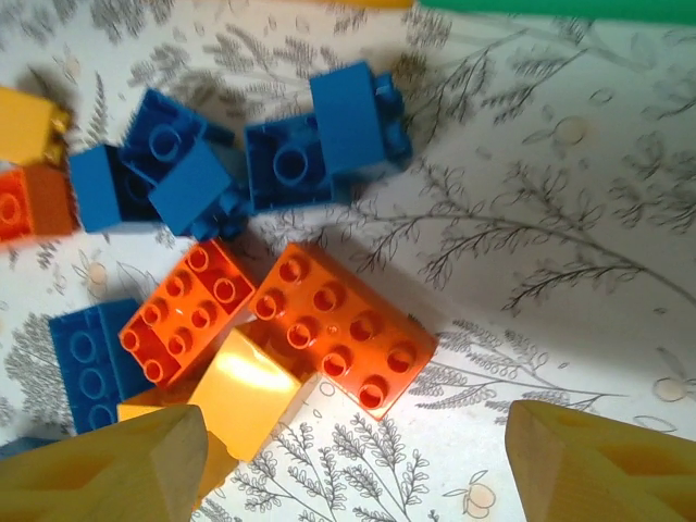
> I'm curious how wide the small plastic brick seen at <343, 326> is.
0.033 m
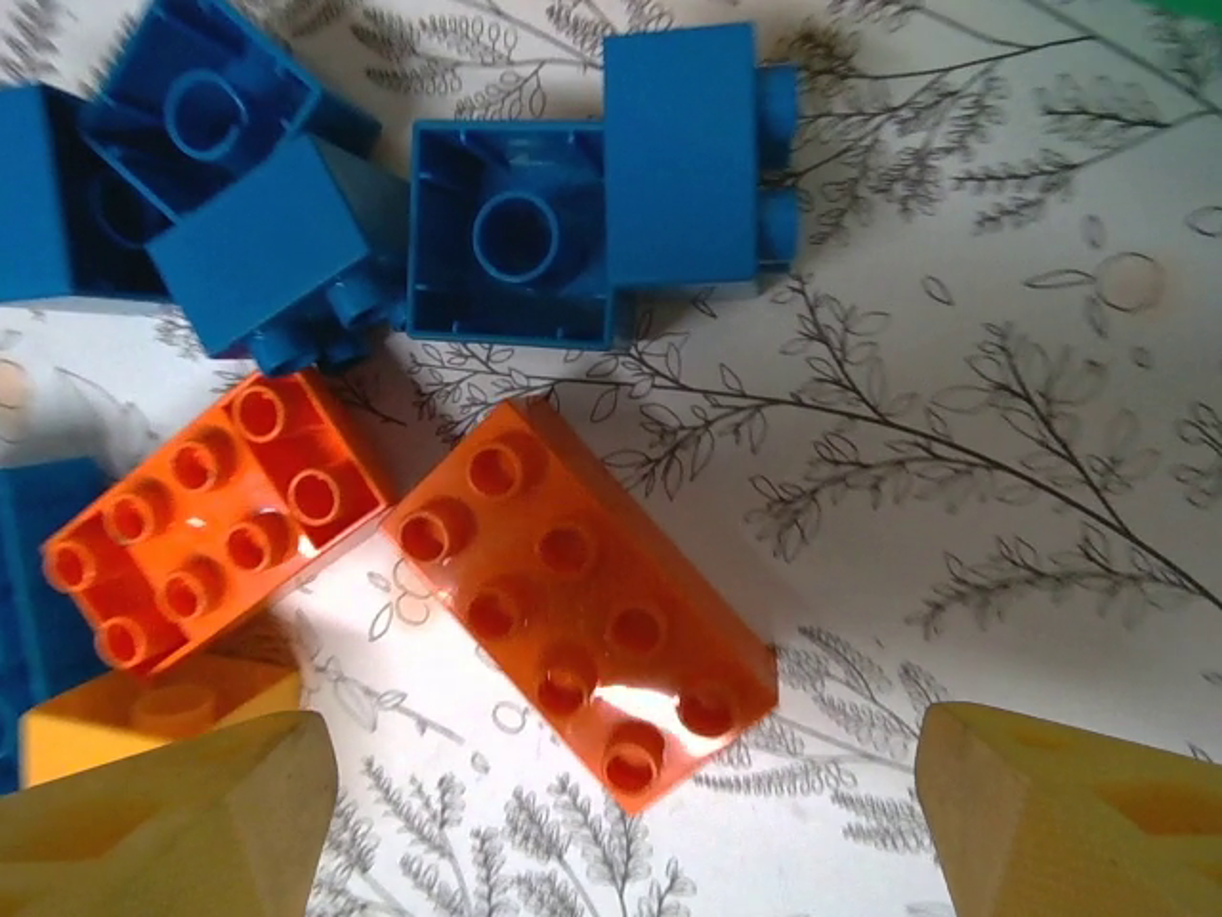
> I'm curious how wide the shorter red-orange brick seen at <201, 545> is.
0.032 m
